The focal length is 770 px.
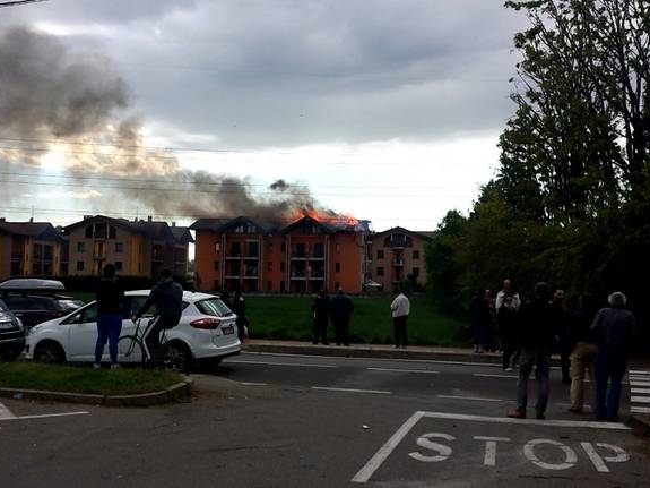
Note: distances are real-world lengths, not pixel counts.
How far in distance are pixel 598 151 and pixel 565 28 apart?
505 cm

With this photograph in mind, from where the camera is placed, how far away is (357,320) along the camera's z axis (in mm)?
35482

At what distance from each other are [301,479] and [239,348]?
28.7 ft

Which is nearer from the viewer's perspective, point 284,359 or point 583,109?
point 284,359

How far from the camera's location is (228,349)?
48.3 ft

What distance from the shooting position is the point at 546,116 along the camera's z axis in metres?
27.1

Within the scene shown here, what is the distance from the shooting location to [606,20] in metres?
26.5

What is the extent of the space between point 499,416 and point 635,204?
13.7 m

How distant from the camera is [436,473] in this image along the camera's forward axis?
23.0ft

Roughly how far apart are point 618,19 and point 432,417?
2070 cm

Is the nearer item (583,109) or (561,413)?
(561,413)

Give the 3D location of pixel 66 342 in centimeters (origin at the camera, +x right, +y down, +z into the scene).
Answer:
(-491, 187, 1450)

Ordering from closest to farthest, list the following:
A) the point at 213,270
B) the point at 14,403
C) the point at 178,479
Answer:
the point at 178,479 → the point at 14,403 → the point at 213,270

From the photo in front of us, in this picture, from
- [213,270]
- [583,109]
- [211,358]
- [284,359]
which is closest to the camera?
[211,358]

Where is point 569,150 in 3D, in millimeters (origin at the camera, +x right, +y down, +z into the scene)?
(8163, -3137, 25677)

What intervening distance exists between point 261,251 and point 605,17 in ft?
180

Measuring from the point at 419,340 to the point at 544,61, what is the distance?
11.6 meters

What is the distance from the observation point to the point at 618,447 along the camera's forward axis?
8550 mm

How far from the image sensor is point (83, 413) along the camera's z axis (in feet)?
31.7

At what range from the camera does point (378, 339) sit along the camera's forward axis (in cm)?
2326

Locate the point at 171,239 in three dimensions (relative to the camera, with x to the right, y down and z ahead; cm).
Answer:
(-1024, -30, 5092)

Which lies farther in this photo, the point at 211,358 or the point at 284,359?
the point at 284,359

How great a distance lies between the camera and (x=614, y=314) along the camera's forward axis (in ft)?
34.8
